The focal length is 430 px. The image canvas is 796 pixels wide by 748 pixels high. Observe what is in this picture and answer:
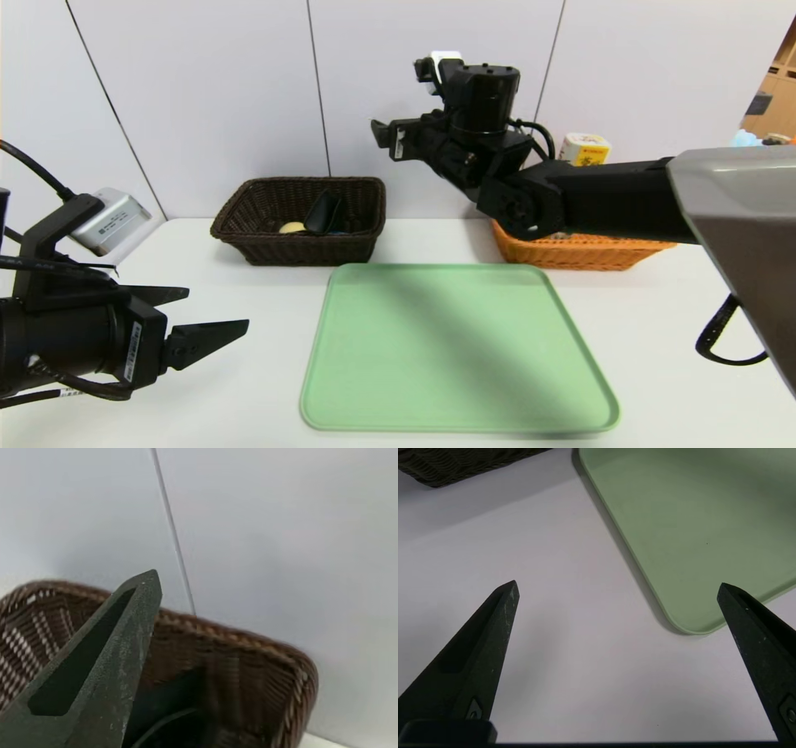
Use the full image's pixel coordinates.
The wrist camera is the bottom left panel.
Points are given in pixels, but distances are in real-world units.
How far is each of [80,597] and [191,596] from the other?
106 millimetres

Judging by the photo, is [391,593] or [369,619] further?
[369,619]

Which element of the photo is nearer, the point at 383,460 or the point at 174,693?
the point at 383,460

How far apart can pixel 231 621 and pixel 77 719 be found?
0.276 m

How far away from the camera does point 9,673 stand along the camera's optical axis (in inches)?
16.54

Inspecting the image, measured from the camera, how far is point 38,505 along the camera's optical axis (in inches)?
15.40

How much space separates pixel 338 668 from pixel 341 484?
0.482 feet

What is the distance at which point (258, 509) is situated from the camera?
26.6cm

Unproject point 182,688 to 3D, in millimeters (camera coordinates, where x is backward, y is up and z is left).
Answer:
(-343, -70, 12)

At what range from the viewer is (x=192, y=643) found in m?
0.356

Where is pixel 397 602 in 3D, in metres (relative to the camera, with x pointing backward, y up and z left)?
(-0.248, -0.003, -0.121)

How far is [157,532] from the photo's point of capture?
332 mm

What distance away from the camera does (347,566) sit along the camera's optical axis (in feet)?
0.828

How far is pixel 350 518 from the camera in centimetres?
23.3

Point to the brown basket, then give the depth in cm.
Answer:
(256, 706), 35.8 cm

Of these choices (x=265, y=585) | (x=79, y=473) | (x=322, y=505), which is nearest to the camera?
(x=322, y=505)

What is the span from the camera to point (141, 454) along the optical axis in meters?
0.293

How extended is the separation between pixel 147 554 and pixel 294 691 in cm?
15.7
